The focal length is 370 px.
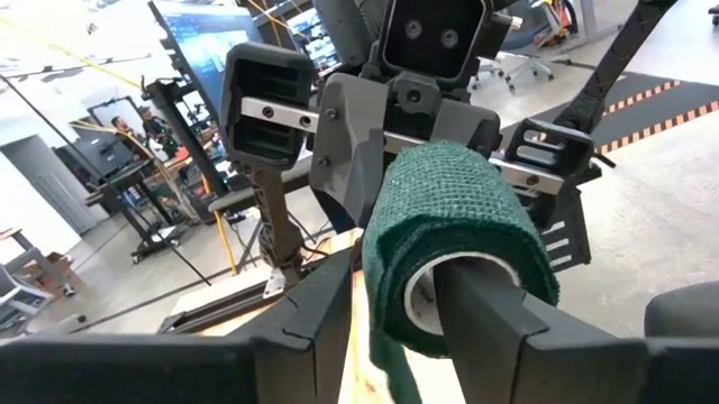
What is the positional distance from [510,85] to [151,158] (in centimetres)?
370.2

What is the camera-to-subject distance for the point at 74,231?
4548 millimetres

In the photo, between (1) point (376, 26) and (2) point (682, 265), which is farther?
(2) point (682, 265)

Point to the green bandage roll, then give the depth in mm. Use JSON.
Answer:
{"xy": [456, 253], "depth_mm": 91}

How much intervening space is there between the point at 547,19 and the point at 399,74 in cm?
436.7

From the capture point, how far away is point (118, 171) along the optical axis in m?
3.527

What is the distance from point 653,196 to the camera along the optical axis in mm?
1737

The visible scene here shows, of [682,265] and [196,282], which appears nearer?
[682,265]

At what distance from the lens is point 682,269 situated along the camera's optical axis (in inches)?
53.65

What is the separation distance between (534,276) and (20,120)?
225.59 inches

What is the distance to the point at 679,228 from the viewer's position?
1527 mm

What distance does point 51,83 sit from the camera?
12.557ft

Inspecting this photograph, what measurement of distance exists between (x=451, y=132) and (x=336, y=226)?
0.978 metres

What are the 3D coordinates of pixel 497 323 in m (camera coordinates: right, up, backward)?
(0.025, -0.022, -0.068)

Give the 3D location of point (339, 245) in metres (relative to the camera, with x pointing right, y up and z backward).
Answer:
(-0.054, -0.096, -0.876)

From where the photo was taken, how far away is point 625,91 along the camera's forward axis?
2748mm

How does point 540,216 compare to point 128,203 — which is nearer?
point 540,216

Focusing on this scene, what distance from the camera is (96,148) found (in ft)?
11.230
